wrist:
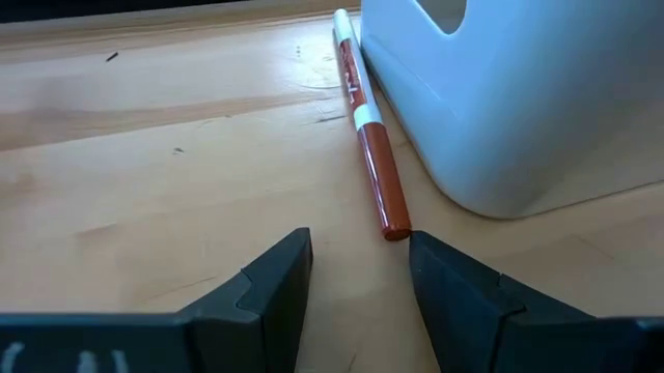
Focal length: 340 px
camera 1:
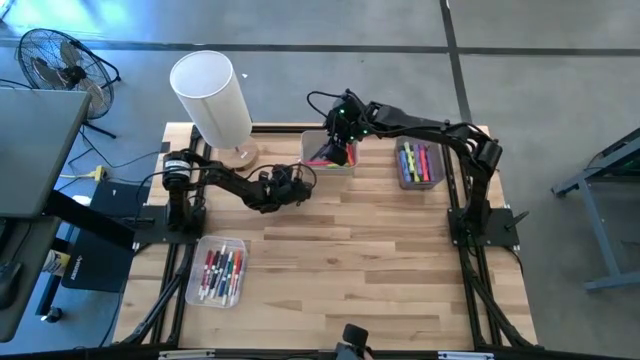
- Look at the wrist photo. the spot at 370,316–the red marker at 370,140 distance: 6.2 centimeters.
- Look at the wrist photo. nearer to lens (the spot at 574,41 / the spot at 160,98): The spot at 574,41.
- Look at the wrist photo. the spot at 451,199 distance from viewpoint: 11.9 centimeters.
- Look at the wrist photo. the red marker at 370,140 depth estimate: 12.5 centimeters.
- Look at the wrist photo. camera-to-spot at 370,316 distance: 9.9 centimeters.
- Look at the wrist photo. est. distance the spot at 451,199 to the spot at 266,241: 6.6 centimeters.
